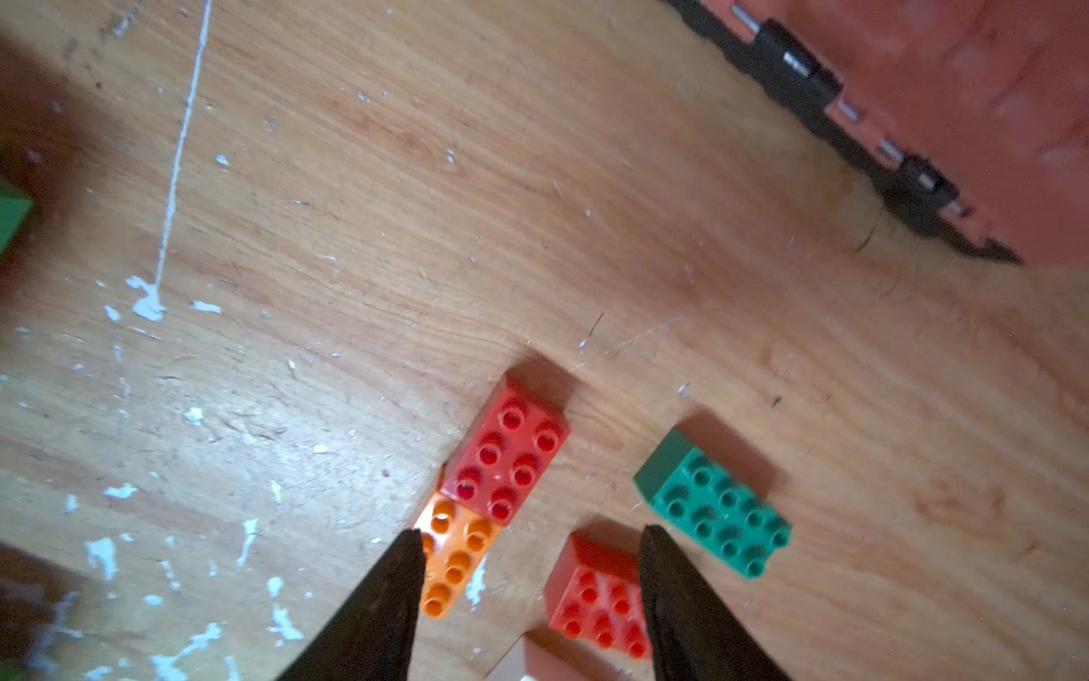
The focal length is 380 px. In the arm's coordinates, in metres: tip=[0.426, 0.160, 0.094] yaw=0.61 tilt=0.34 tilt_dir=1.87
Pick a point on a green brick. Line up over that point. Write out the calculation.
Green brick: pixel (693, 492)
Going straight down, the gripper lands at: (520, 446)
Offset right in the picture ≈ 0.074 m
Offset up in the picture ≈ -0.023 m
Picture right, in the arm's axes = (cos(yaw), sin(yaw)) = (cos(0.61), sin(0.61)) = (0.820, 0.573)
Picture up, in the arm's axes = (-sin(yaw), cos(yaw)) = (-0.573, 0.820)
Move = offset right · picture right + offset up · picture up = 0.074 · (0.820, 0.573) + (-0.023) · (-0.573, 0.820) = (0.074, 0.024) m
Target = tip + move = (0.426, 0.160) + (0.074, 0.024) = (0.500, 0.184) m
Length of the move = √(0.074² + 0.024²) = 0.078 m
Lined up before the move (within 0.02 m)? 0.078 ≥ 0.02, so no
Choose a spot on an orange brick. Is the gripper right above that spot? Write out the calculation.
Orange brick: pixel (459, 535)
Going straight down, the gripper lands at: (520, 446)
Offset right in the picture ≈ -0.025 m
Offset up in the picture ≈ -0.035 m
Picture right, in the arm's axes = (cos(yaw), sin(yaw)) = (cos(0.61), sin(0.61)) = (0.820, 0.573)
Picture up, in the arm's axes = (-sin(yaw), cos(yaw)) = (-0.573, 0.820)
Move = offset right · picture right + offset up · picture up = -0.025 · (0.820, 0.573) + (-0.035) · (-0.573, 0.820) = (0.000, -0.043) m
Target = tip + move = (0.426, 0.160) + (0.000, -0.043) = (0.426, 0.117) m
Length of the move = √(0.000² + (-0.043)²) = 0.043 m
Lined up (within 0.02 m)? 0.043 ≥ 0.02, so no
